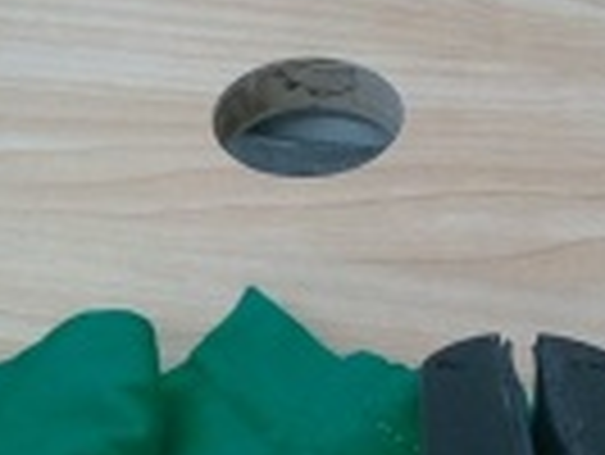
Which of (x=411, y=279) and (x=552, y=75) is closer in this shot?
(x=411, y=279)

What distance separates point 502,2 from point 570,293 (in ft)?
0.378

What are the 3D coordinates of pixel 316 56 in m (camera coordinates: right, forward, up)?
(0.005, 0.285, 0.047)

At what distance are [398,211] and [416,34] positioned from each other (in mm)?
73

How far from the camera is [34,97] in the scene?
0.280 metres

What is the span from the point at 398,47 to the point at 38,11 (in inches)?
4.16

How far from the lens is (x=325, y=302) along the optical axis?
220 mm

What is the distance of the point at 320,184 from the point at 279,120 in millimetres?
49

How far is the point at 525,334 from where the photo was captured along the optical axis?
210mm

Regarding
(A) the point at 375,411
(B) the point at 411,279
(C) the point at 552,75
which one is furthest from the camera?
(C) the point at 552,75

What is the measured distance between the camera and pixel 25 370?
8.07 inches

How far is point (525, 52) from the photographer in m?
0.281

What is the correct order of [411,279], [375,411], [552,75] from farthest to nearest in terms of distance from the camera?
1. [552,75]
2. [411,279]
3. [375,411]

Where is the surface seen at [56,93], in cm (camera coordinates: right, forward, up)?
(-6.4, 28.0, 3.5)

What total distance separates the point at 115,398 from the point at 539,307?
0.092 m

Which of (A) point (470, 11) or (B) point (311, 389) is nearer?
(B) point (311, 389)

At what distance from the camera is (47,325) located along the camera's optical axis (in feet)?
0.728

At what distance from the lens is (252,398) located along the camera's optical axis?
198mm

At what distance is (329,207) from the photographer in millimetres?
242

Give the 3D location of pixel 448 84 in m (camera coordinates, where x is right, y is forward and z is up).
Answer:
(0.040, 0.273, 0.038)

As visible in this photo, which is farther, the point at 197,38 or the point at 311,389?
the point at 197,38

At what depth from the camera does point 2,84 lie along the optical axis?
285 mm

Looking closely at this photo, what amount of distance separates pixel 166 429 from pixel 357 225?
7.0 centimetres
